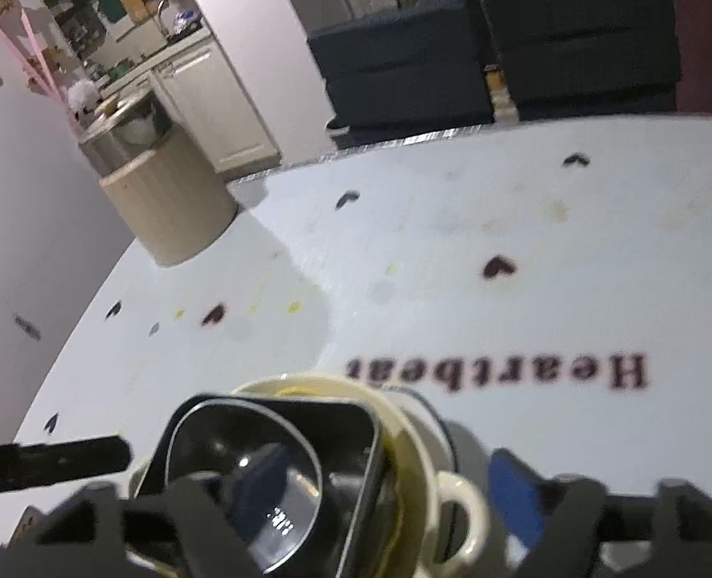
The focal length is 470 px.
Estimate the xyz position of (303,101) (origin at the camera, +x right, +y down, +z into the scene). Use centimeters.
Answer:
(-25.3, -87.9, 206.2)

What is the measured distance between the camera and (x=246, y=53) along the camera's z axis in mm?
1916

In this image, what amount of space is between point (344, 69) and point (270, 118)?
1.455m

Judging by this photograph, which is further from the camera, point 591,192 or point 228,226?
point 228,226

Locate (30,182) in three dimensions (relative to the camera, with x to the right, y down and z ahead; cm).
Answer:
(-82.5, -30.0, 96.6)

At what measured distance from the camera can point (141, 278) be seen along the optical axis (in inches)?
22.36

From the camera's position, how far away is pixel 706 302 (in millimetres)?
249

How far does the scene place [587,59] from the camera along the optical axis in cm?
69.6

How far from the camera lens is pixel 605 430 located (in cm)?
22.3

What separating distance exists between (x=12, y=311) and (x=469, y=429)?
43.93 inches

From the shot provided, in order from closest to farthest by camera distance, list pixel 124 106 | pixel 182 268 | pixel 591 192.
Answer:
pixel 591 192, pixel 124 106, pixel 182 268

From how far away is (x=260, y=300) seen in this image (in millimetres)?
419

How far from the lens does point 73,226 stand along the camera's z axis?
42.99 inches

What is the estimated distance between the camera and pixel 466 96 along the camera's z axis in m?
0.800

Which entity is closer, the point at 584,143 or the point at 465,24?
the point at 584,143

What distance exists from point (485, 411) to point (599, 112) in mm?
747

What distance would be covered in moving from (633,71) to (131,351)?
899 millimetres

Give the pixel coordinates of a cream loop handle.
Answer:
(463, 520)
